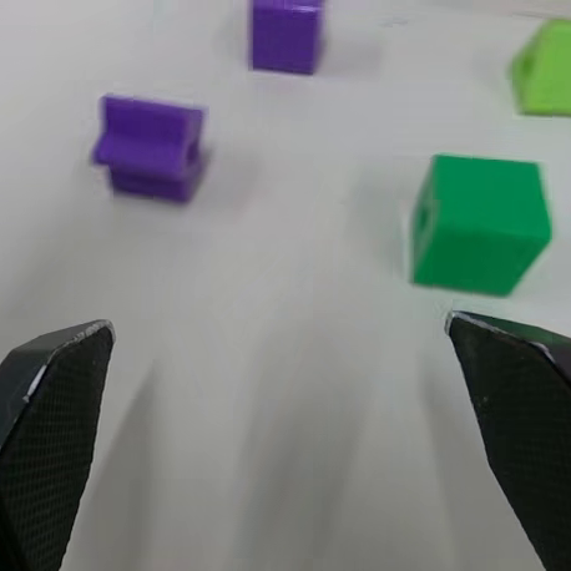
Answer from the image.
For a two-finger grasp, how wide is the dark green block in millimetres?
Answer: 38 mm
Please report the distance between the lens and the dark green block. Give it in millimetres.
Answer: 125 mm
